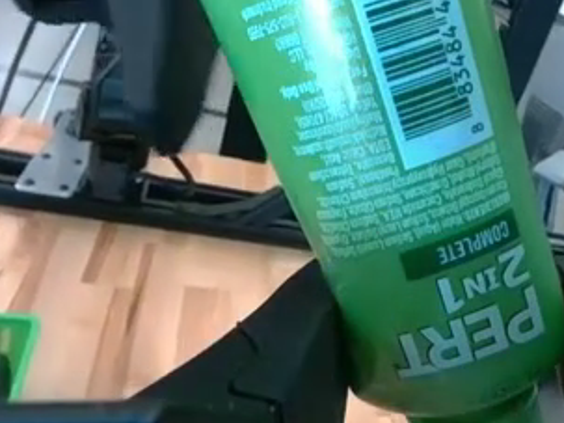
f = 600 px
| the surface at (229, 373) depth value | 6.7 cm |
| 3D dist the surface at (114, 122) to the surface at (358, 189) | 54.3 cm |
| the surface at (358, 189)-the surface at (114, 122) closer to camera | The surface at (358, 189) |
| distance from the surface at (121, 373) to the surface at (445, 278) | 45.8 cm |
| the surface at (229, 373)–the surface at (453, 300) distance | 3.2 cm |
